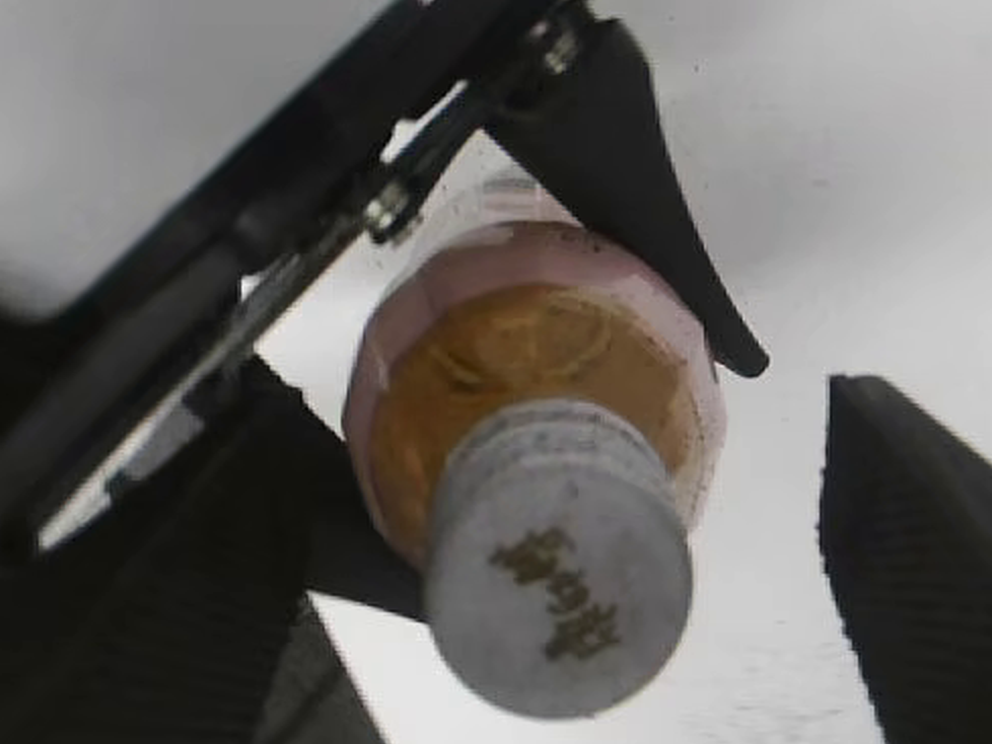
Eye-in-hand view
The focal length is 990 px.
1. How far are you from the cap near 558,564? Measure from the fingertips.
1.9 centimeters.
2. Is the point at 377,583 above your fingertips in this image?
No.
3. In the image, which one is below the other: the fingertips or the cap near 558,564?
The cap near 558,564.
